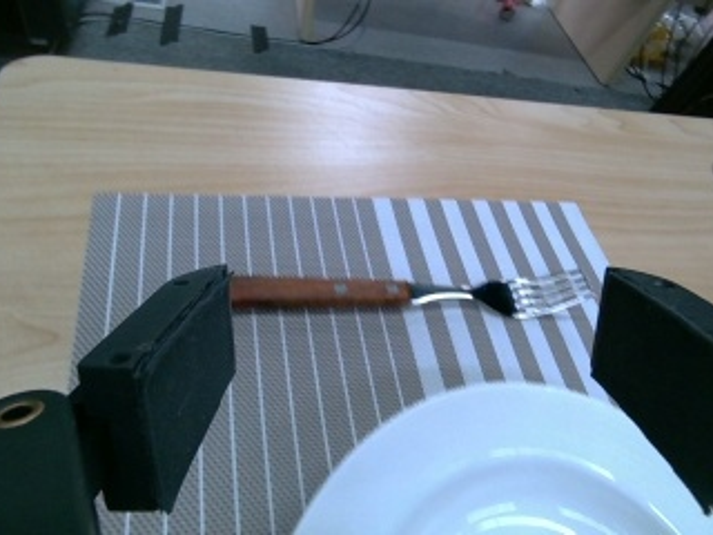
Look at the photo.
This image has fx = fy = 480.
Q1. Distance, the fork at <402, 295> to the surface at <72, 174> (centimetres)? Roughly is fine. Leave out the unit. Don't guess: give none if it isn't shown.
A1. 19

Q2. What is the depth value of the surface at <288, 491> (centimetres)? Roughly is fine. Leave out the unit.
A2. 20

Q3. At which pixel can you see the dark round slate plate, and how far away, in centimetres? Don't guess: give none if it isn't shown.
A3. none

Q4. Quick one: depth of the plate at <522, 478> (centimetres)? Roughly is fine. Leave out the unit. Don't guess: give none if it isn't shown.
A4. 19

